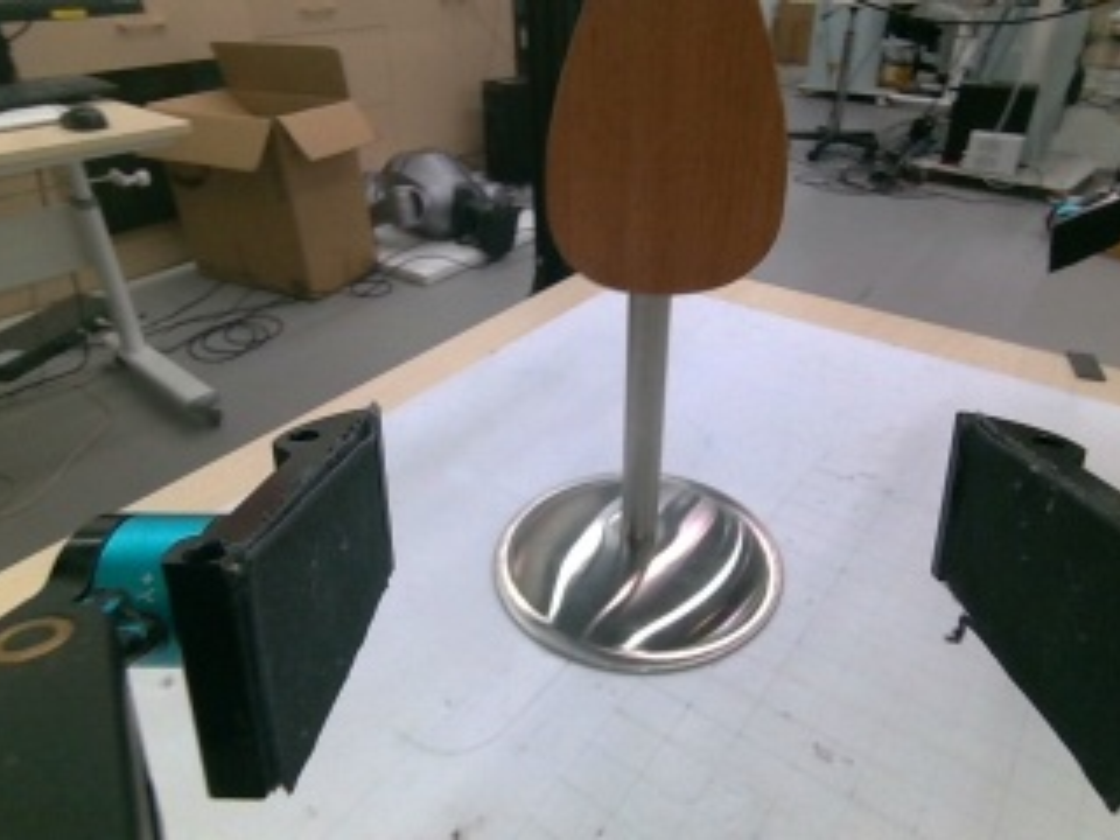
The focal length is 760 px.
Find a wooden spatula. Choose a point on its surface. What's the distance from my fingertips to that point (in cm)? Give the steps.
Where the fingertips would meet: pixel (653, 470), depth ≈ 11.4 cm
Wooden spatula: pixel (666, 169), depth ≈ 23.7 cm
Ahead = object depth − fingertip depth = 23.7 − 11.4 = 12.3 cm
Right of the fingertips ≈ 1.5 cm
Down from the fingertips ≈ -8.6 cm
Distance = √(ahead² + right² + down²) = √(12.3² + 1.5² + (-8.6)²) = 15.1 cm
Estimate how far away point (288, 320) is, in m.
2.16
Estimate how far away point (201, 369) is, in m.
1.92
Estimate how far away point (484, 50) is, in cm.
328.8
